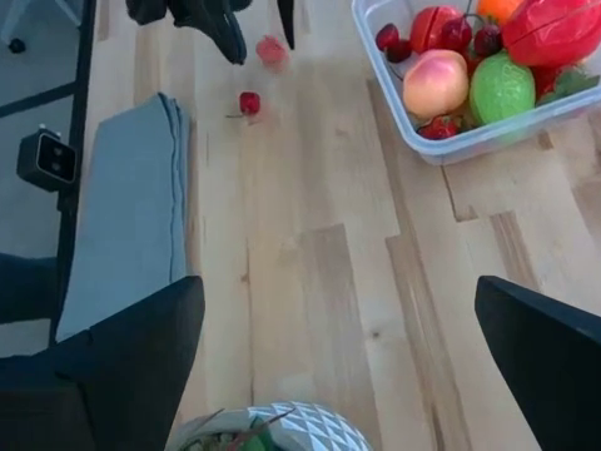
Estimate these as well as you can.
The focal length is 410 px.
What's the horizontal offset of the red fruit at <386, 39> from the tool tip in this view?

It comes to 52 mm to the right.

What's the horizontal offset of the produce at <503, 83> from the tool tip in this view?

It comes to 127 mm to the right.

How far must the jaws travel forward to reach the level of the red fruit at <386, 39>?

Roughly 301 mm.

How far ahead of the fingertips is the produce at <503, 83>, measured along the gripper's pointing direction?

Close to 217 mm.

What vertical correction in the tool frame aligns the tool tip with the produce at <503, 83>?

Move 48 mm up.

